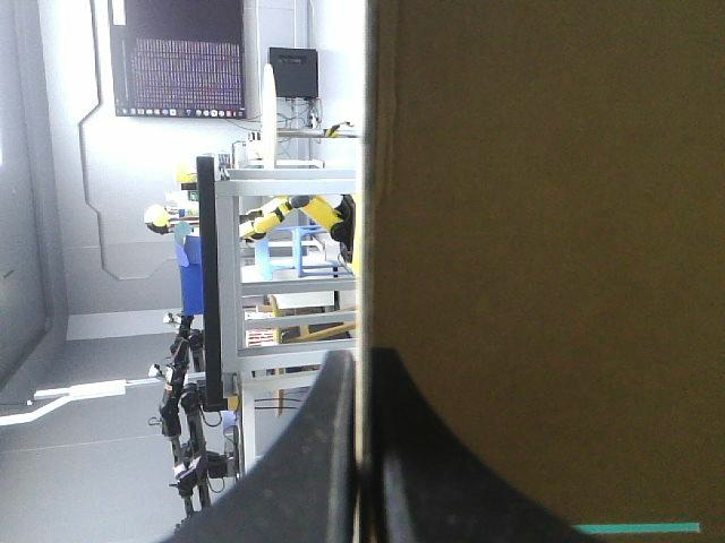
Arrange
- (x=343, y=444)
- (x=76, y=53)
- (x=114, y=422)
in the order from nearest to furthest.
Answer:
1. (x=343, y=444)
2. (x=114, y=422)
3. (x=76, y=53)

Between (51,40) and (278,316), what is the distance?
3005 mm

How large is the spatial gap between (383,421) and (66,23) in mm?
4990

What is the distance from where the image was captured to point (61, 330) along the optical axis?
4.623 m

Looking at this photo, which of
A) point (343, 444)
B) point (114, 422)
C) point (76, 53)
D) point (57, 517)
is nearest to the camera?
point (343, 444)

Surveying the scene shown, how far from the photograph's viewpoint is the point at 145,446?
3376 millimetres

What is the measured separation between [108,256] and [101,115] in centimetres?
114.6

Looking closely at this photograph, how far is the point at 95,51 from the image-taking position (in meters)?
4.313

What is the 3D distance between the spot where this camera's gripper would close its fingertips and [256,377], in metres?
1.652

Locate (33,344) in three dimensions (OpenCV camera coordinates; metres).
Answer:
(-2.469, 0.770, 4.306)

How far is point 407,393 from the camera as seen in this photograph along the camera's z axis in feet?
0.313

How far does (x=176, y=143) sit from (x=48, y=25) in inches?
47.82

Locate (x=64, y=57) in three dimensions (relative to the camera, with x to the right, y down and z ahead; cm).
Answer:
(-222.6, -141.7, 428.8)

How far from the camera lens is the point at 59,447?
3318 millimetres

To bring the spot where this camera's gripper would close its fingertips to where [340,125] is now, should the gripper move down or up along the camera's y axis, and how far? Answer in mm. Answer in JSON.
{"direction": "up", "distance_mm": 649}

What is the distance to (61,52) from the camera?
4.279 meters

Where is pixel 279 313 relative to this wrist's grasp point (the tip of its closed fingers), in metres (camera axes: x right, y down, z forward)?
(-0.419, 0.342, 2.842)

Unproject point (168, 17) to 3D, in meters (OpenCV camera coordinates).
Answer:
(-1.456, -1.739, 4.334)

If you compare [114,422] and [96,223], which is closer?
[114,422]

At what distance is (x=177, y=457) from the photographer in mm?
1646

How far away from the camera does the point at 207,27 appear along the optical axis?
4.397 meters

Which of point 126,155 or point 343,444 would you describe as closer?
point 343,444

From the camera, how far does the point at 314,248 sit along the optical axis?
11.796 ft

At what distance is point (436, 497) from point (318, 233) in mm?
3446

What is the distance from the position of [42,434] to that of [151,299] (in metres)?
1.577

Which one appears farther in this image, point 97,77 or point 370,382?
point 97,77

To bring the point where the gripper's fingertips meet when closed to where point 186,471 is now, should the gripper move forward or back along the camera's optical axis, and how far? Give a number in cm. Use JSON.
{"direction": "forward", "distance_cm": 153.3}
